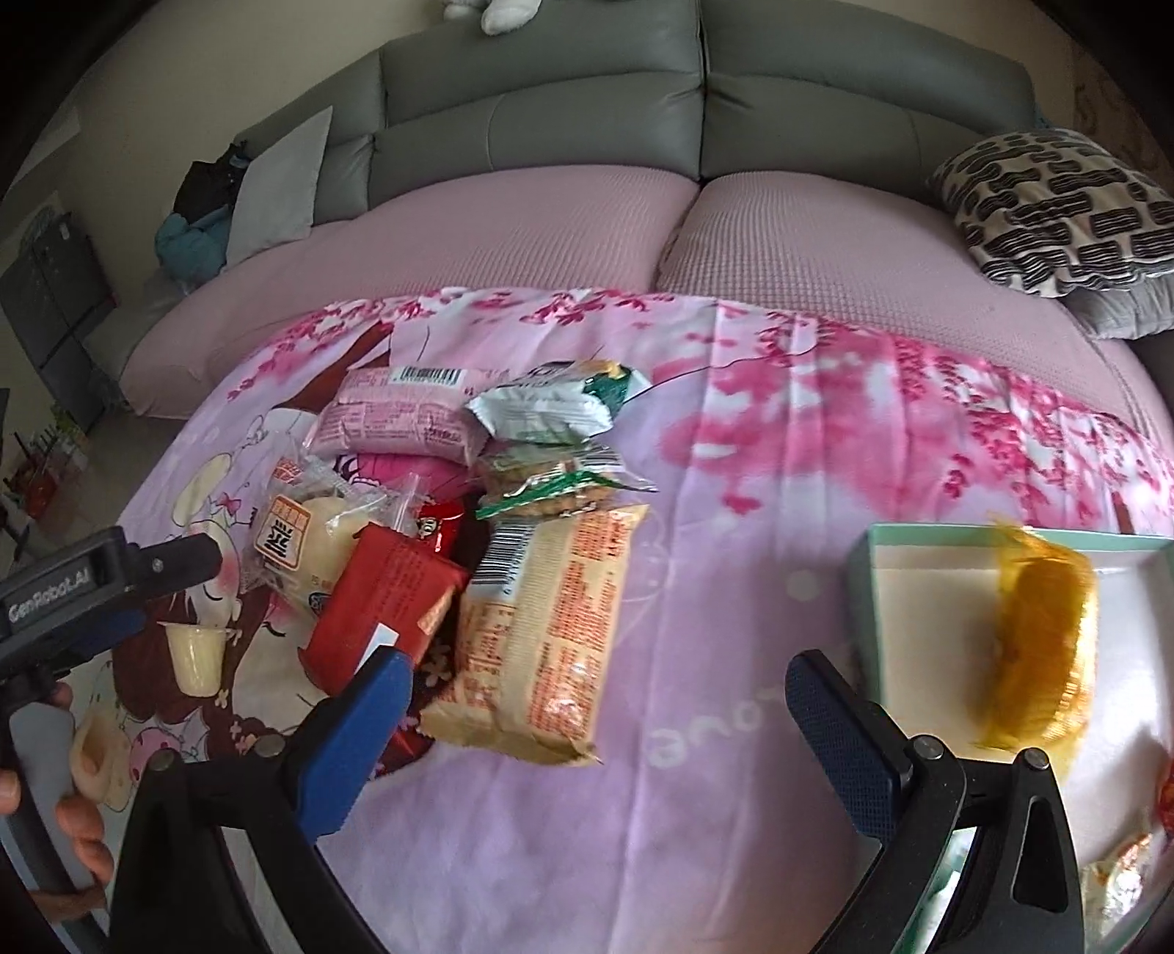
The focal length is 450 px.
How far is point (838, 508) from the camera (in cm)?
18.4
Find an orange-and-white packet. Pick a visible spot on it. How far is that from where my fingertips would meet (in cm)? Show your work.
Where the fingertips would meet: pixel (598, 642), depth ~ 12.9 cm
Orange-and-white packet: pixel (540, 604), depth ~ 14.5 cm
Ahead = object depth - fingertip depth = 14.5 - 12.9 = 1.6 cm
Right of the fingertips ~ -1.9 cm
Down from the fingertips ~ -0.8 cm
Straight-line distance = sqrt(ahead**2 + right**2 + down**2) = sqrt(1.6**2 + (-1.9)**2 + (-0.8)**2) = 2.6 cm
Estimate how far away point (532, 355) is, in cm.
26.8
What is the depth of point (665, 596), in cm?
17.2
